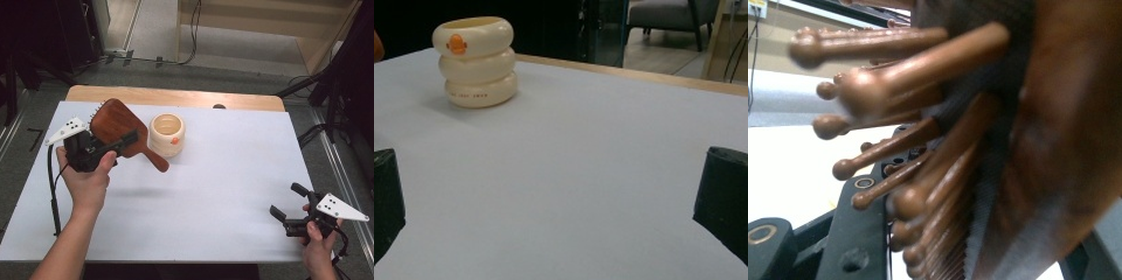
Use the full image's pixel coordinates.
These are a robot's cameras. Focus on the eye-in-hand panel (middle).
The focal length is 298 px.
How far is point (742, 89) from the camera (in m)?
0.425
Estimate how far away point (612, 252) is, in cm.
18.8
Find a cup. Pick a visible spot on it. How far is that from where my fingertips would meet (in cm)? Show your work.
Where the fingertips would meet: pixel (551, 181), depth ≈ 11.2 cm
Cup: pixel (478, 62), depth ≈ 36.0 cm
Forward = object depth − fingertip depth = 36.0 − 11.2 = 24.8 cm
Right of the fingertips ≈ -6.9 cm
Down from the fingertips ≈ -13.0 cm
Distance = √(forward² + right² + down²) = √(24.8² + (-6.9)² + (-13.0)²) = 28.8 cm
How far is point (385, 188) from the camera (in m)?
0.080
